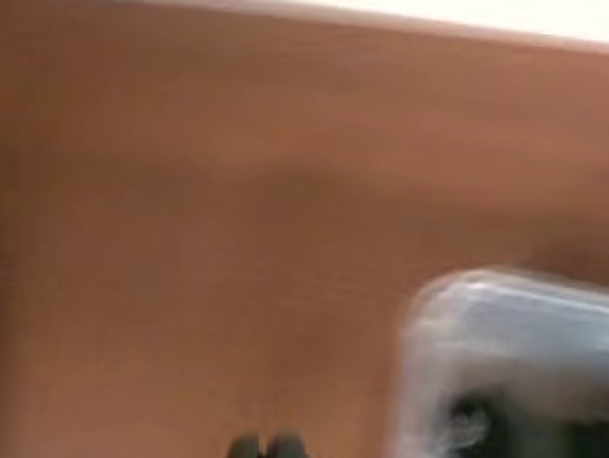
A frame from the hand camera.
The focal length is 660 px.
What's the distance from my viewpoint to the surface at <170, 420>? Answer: Approx. 17.9 inches
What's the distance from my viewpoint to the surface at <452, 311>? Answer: Approx. 15.0 inches
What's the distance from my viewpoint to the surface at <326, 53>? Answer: Approx. 21.1 inches
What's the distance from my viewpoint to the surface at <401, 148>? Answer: Approx. 20.0 inches
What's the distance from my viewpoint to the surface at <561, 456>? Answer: Approx. 14.9 inches
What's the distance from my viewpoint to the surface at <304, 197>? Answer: Approx. 19.7 inches
